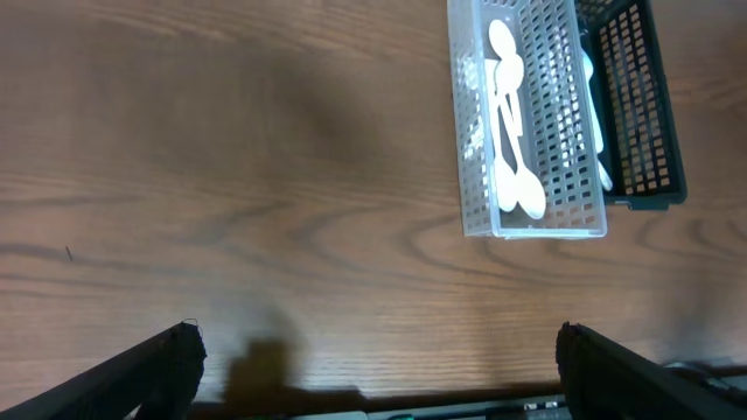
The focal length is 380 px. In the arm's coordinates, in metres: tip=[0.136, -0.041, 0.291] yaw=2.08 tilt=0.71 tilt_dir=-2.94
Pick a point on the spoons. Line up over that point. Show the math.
Spoons: pixel (517, 175)
Where the gripper would land: (298, 305)
Gap right in the image ≈ 0.253 m
Gap up in the image ≈ 0.153 m
Image right, in the arm's axes = (cos(yaw), sin(yaw)) = (cos(2.08), sin(2.08)) = (-0.487, 0.873)
Image up, in the arm's axes = (-sin(yaw), cos(yaw)) = (-0.873, -0.487)
Move = gap right * image right + gap up * image up = 0.253 * (-0.487, 0.873) + 0.153 * (-0.873, -0.487) = (-0.257, 0.146) m
Target = tip + move = (0.136, -0.041) + (-0.257, 0.146) = (-0.121, 0.105) m
Length of the move = sqrt((-0.257)^2 + 0.146^2) = 0.296 m
Lined up before the move (within 0.02 m)? 0.296 >= 0.02, so no
